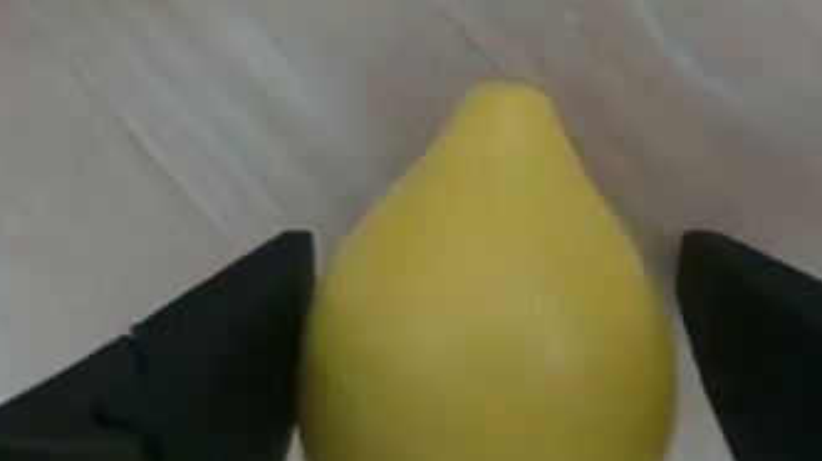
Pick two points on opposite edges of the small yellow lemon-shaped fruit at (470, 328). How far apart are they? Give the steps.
Real size ≈ 4.2 cm
Edges: (308, 328), (667, 328)
Size in pixels = 667 − 308 = 359 px
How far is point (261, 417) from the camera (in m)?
0.083
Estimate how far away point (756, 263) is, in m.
0.093
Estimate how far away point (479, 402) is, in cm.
8.4
